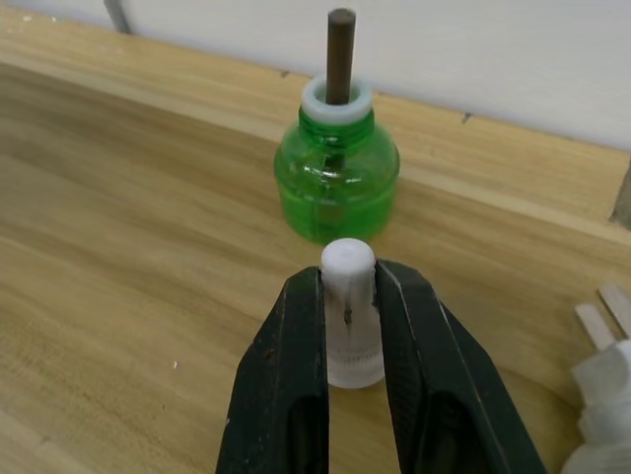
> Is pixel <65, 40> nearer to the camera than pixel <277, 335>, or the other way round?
It looks like pixel <277, 335> is nearer.
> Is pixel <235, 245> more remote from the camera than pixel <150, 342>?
yep
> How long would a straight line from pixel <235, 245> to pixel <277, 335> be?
Just about 0.083 m.
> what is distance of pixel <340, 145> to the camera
About 0.122 m from the camera.
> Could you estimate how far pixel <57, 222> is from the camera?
It's roughly 0.157 m from the lens.
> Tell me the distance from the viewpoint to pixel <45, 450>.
The depth is 0.112 m.
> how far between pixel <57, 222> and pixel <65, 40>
It comes to 0.164 m.
